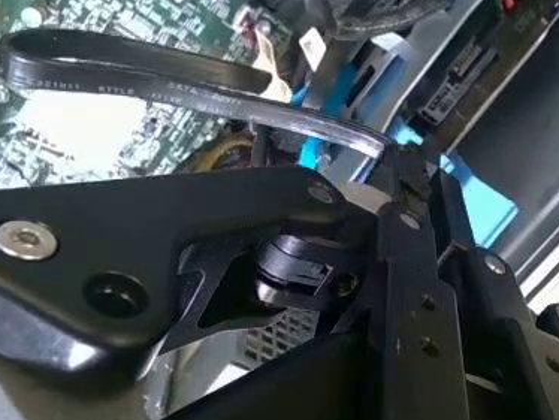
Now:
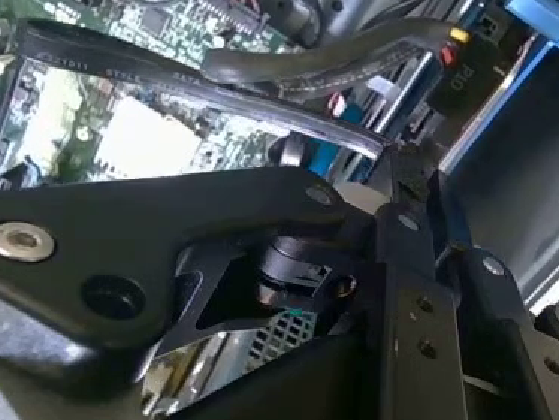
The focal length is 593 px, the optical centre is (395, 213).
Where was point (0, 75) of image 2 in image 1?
out of view
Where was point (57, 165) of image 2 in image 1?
out of view
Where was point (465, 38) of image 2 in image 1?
out of view
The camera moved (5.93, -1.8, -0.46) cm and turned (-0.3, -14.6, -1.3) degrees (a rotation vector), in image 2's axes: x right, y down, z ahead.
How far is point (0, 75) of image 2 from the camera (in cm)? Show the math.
Same point in image 1: out of view, so can't triangulate
Depth: about 29.4 cm
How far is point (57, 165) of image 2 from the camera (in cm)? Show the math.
Same point in image 1: out of view, so can't triangulate
Depth: about 33.0 cm
